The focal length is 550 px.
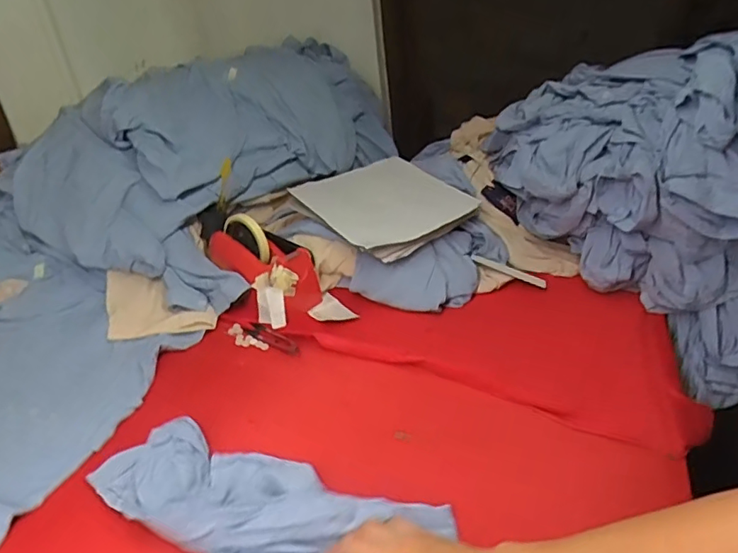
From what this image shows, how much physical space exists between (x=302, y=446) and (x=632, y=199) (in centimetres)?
51.1

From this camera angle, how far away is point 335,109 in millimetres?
1134

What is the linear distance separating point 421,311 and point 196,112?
1.738ft

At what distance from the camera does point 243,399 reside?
66.8cm

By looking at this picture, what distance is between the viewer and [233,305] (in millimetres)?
818

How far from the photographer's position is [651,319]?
0.78 metres

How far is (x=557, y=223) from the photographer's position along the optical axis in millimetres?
811

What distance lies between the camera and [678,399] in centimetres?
62.6

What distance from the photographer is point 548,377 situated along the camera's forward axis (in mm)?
675

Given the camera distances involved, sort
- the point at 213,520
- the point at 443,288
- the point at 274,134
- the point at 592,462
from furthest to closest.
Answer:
the point at 274,134 > the point at 443,288 > the point at 592,462 > the point at 213,520

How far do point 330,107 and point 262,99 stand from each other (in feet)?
0.48

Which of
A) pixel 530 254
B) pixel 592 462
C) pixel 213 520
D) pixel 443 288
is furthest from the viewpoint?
pixel 530 254

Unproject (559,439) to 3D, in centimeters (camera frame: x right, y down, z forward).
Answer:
(19.9, 17.1, 58.0)

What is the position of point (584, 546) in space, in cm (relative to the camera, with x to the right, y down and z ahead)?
(14.9, 18.7, 38.2)

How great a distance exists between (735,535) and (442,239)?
55.9cm

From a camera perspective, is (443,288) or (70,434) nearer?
(70,434)

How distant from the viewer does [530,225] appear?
0.89m

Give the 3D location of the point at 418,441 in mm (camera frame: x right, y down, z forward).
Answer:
(53, 177, 592)

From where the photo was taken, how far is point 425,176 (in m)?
0.94

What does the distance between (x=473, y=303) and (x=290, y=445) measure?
1.125 feet

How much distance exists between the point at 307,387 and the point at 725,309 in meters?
0.56

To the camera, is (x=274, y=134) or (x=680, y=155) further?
(x=274, y=134)

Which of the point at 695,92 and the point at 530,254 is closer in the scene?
the point at 695,92
